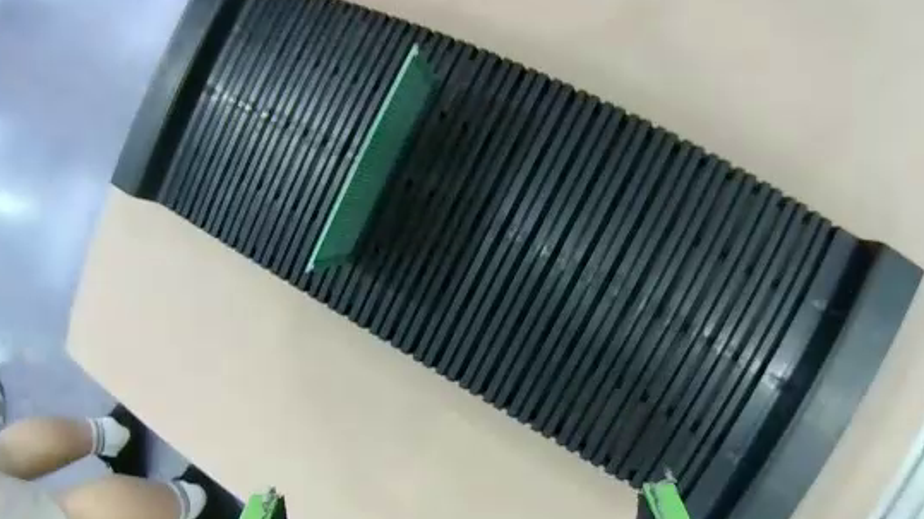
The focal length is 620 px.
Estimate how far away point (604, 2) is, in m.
0.33
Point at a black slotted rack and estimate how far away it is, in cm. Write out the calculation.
Pixel: (588, 269)
Opposite edges: (435, 369), (583, 93)
Apparent span = sqrt((583 - 435)**2 + (369 - 93)**2) = 313 px
Actual span ~ 17.8 cm
Depth = focal length * actual span / apparent span = 620 * 17.8 / 313 = 35.3 cm
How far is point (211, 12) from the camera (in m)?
0.36
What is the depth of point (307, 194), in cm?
37.0
